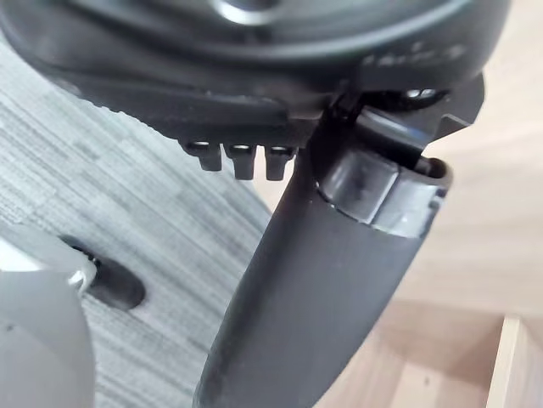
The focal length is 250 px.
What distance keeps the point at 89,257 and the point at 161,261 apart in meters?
0.128

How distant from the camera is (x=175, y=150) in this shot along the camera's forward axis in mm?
609

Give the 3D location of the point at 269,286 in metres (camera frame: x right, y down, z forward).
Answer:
(-0.003, 0.015, 0.057)

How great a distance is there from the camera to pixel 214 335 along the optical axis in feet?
1.912

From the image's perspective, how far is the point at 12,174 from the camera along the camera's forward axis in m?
0.458

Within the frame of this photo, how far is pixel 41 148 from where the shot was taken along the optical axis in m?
0.485

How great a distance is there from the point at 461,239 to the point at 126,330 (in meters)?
0.606

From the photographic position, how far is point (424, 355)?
57.7cm

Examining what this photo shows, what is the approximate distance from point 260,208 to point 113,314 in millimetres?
397

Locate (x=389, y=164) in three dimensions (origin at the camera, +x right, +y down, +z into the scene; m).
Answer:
(0.020, -0.010, 0.047)

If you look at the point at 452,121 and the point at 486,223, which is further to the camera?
the point at 486,223

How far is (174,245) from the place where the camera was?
22.59 inches

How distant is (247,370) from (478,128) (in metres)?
0.314

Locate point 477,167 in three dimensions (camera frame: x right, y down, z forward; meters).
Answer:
(0.215, -0.054, 0.279)

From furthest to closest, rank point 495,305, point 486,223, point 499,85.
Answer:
1. point 495,305
2. point 486,223
3. point 499,85

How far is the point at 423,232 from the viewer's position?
0.051 metres

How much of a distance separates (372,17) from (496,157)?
30.8 centimetres

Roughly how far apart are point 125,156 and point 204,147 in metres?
0.542

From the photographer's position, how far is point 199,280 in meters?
0.588

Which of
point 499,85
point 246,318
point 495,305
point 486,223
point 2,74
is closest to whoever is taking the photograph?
point 246,318

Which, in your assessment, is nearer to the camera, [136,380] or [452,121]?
[452,121]

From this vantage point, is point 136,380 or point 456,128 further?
point 136,380

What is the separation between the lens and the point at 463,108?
66 millimetres
